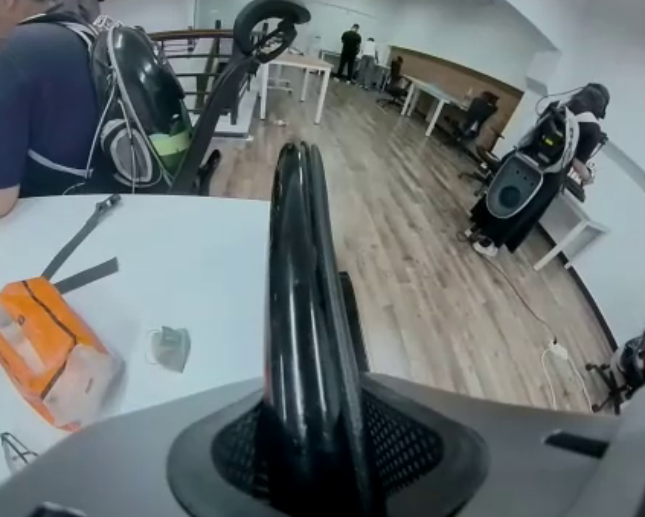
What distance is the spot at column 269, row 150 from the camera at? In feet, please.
6.6
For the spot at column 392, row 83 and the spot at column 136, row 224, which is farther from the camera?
spot at column 392, row 83
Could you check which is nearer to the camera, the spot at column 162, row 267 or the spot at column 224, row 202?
spot at column 162, row 267
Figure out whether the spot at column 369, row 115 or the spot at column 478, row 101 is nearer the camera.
spot at column 478, row 101
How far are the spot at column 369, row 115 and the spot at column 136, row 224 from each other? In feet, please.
13.7
